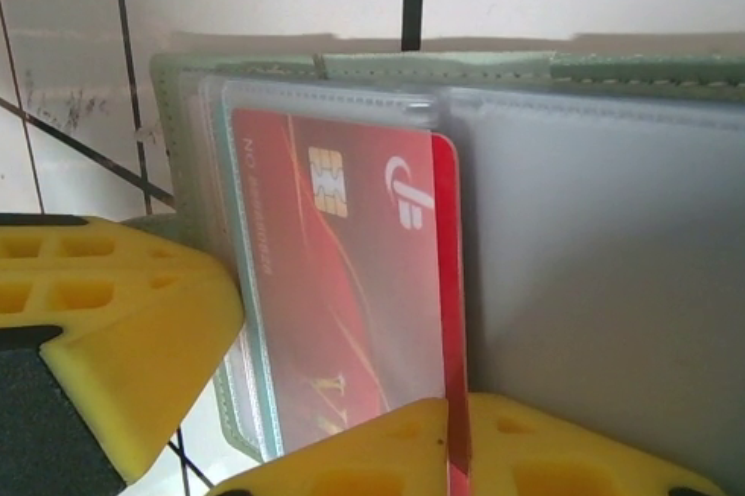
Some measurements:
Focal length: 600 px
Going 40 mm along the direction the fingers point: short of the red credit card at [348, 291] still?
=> no
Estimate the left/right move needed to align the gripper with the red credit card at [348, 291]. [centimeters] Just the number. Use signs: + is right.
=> -2
